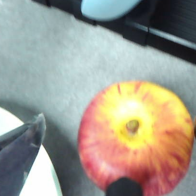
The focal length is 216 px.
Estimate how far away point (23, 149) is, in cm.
10.5
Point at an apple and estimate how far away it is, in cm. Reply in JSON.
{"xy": [136, 136], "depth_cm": 11.3}
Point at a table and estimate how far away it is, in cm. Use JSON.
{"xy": [35, 62], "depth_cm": 20.5}
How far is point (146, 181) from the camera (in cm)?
10.4
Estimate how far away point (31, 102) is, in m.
0.19
